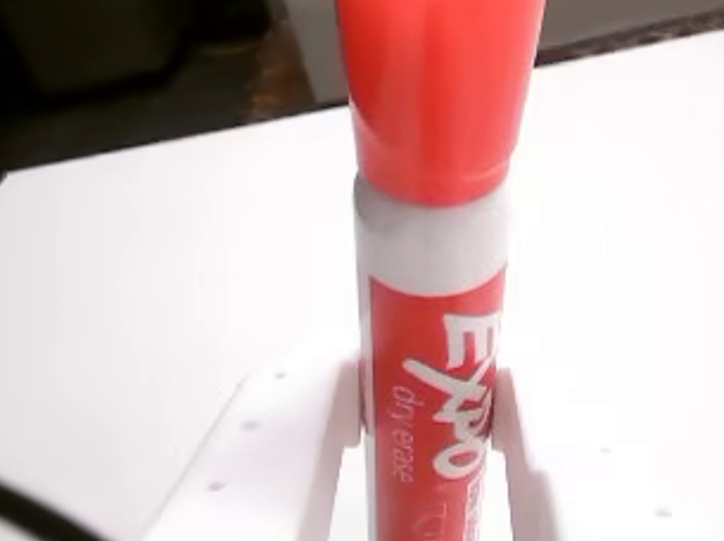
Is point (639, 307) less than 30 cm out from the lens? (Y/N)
Y

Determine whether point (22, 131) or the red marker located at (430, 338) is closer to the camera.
The red marker located at (430, 338)

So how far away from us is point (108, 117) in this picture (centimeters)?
About 229.8 cm

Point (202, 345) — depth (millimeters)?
About 217 mm

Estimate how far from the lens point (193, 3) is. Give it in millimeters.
About 2655 mm

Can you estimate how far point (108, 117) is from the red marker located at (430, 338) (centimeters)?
About 234.5 cm

